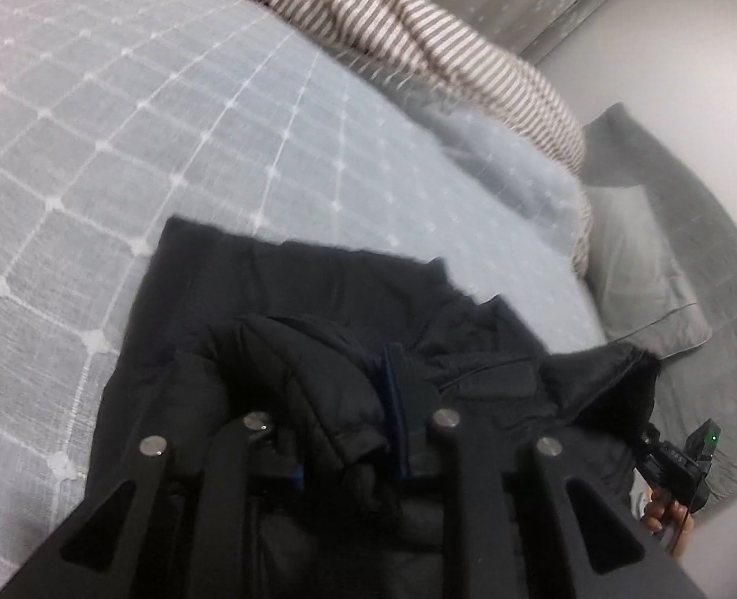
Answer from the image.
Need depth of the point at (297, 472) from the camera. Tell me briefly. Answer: The point at (297, 472) appears at a camera distance of 7.1 centimeters.
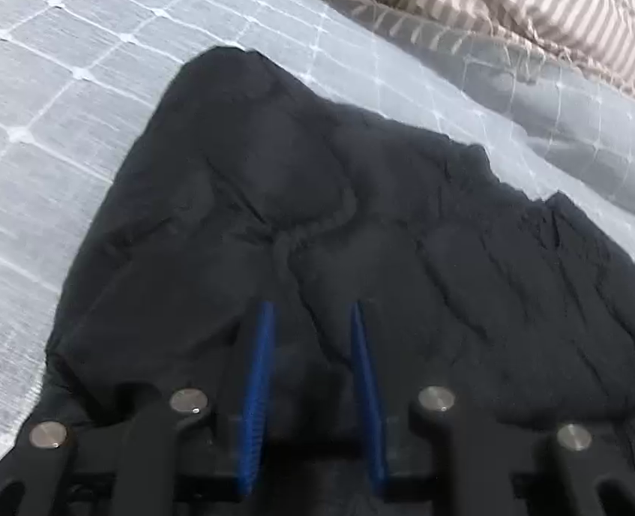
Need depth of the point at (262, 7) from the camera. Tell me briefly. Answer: The point at (262, 7) appears at a camera distance of 44.0 centimeters.
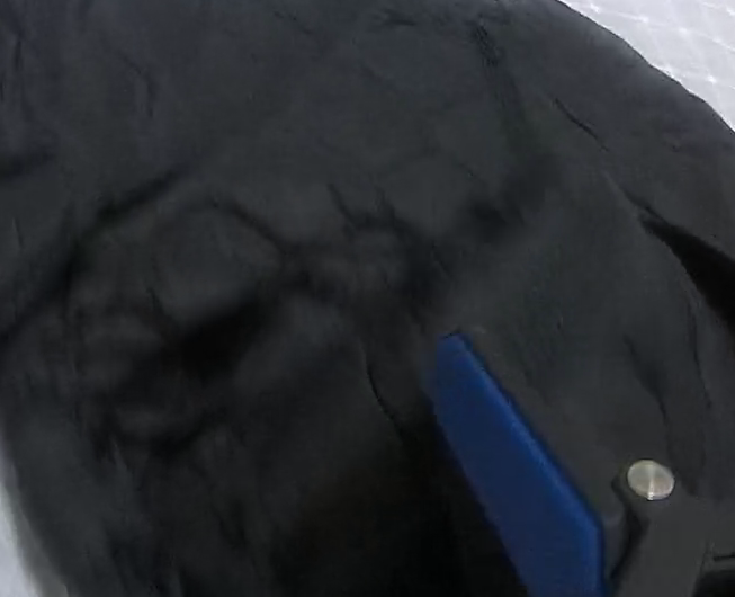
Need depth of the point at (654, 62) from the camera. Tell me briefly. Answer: The point at (654, 62) appears at a camera distance of 60.9 centimeters.
